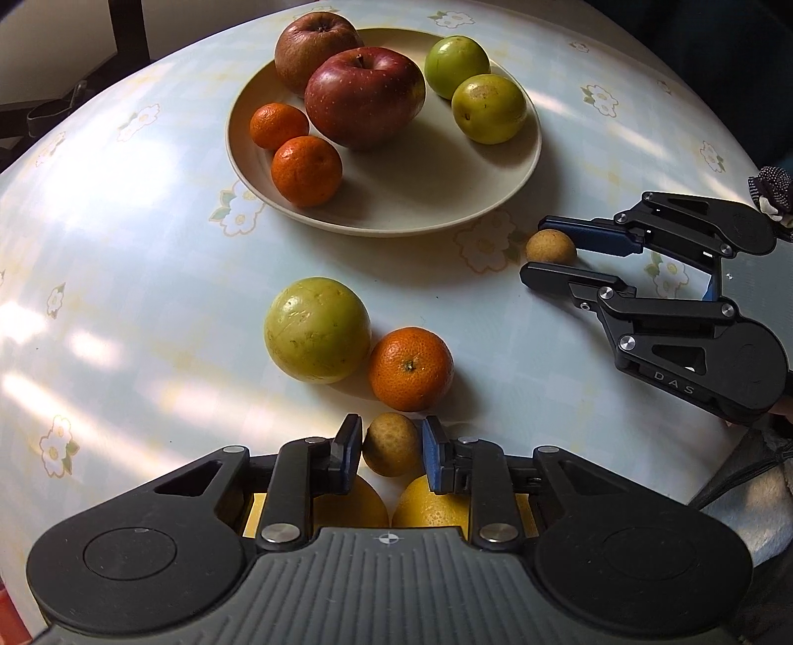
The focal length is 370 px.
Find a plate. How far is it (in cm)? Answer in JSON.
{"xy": [496, 199], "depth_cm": 17.4}
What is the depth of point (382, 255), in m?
0.180
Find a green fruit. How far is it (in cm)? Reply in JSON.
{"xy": [317, 330], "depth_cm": 13.2}
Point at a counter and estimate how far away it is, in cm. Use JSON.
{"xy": [124, 238], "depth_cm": 17.8}
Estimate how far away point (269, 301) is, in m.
0.173
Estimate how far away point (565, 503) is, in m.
0.064
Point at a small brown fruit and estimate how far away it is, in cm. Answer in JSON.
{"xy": [392, 444], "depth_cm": 13.4}
